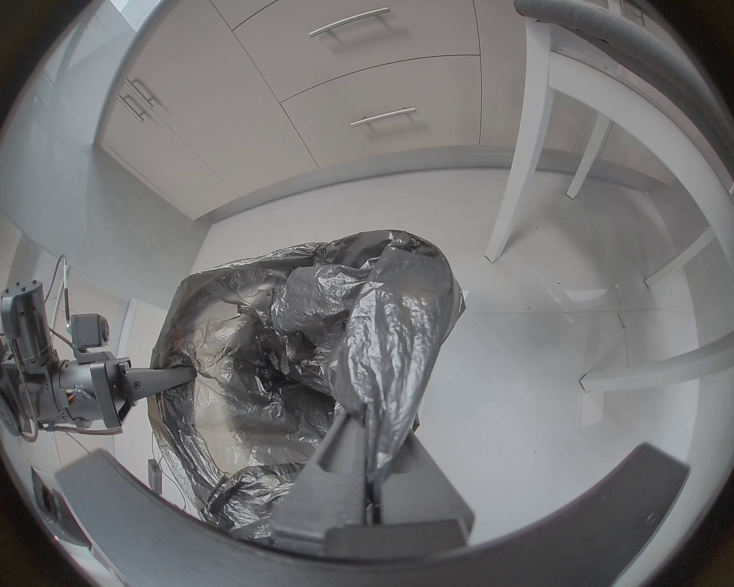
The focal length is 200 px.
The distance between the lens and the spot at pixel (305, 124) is 0.394 m.
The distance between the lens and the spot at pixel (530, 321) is 0.323 m.
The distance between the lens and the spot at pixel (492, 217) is 0.425 m.
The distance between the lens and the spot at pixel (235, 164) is 0.503 m.
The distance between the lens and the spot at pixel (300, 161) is 0.508 m.
